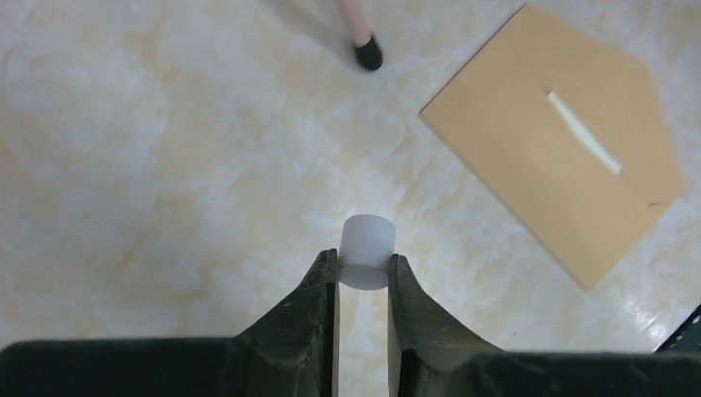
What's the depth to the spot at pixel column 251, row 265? 33.4 cm
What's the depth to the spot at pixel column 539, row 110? 35.0 cm
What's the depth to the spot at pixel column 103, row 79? 31.6 cm
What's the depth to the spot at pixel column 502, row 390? 3.1 cm
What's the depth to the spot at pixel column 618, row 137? 36.0 cm
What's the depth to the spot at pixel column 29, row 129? 31.2 cm
